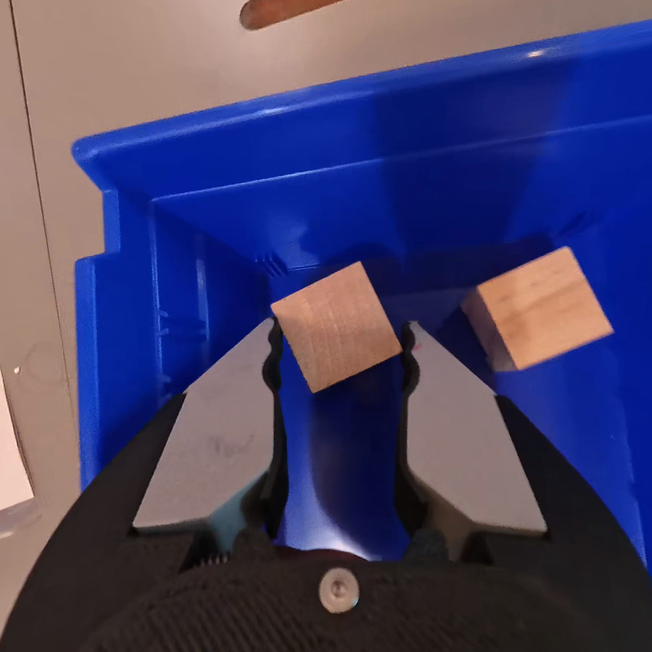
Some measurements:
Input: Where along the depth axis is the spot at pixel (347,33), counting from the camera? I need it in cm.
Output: 21.3 centimeters
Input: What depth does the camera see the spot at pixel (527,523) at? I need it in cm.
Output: 5.7 centimeters
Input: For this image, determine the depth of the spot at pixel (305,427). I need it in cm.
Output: 18.4 centimeters
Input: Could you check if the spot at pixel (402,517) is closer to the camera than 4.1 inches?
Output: Yep
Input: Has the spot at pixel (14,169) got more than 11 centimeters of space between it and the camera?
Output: Yep
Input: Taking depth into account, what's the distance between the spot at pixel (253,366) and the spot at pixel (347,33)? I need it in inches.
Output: 8.5 inches
